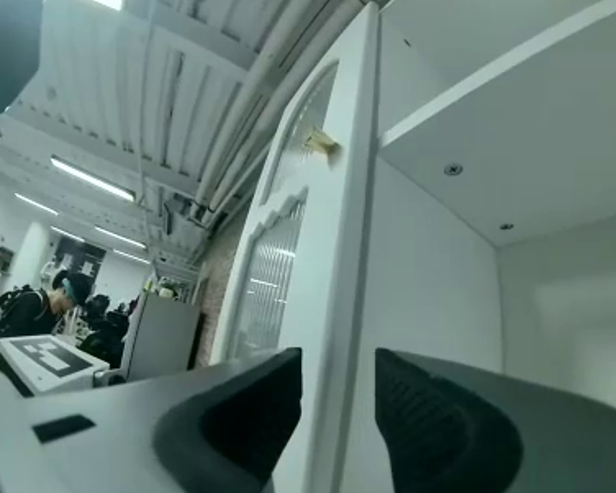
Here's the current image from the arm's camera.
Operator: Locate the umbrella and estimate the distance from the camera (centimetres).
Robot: I don't see the umbrella anywhere in the frame.
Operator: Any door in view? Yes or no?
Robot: Yes.
